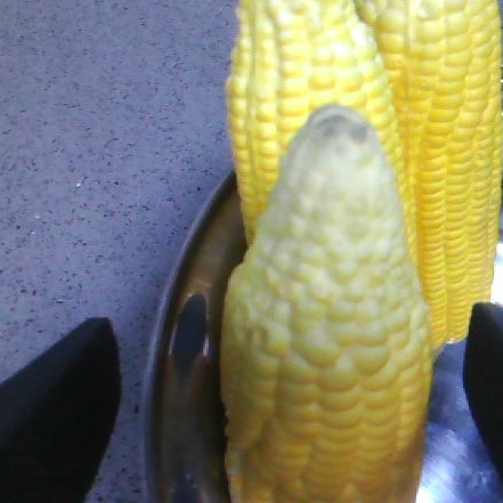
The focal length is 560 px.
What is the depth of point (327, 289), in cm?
9.3
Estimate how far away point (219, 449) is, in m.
0.15
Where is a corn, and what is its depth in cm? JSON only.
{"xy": [326, 346], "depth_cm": 9.5}
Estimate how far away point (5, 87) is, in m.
0.35
